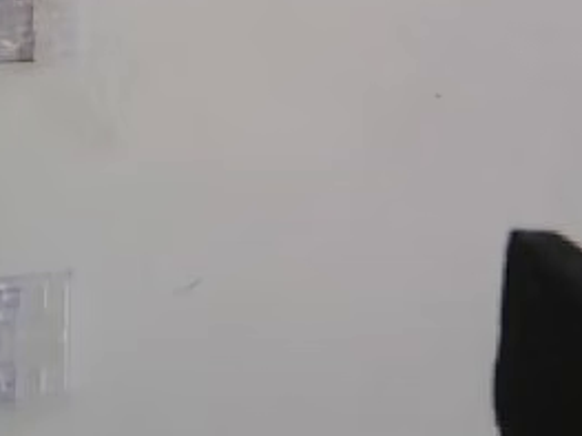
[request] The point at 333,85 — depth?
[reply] Approx. 0.356m
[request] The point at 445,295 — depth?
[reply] Approx. 0.323m
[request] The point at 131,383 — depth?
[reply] Approx. 0.293m
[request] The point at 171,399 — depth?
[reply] Approx. 0.293m
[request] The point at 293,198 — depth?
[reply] Approx. 0.331m
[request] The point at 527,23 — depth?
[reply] Approx. 0.384m
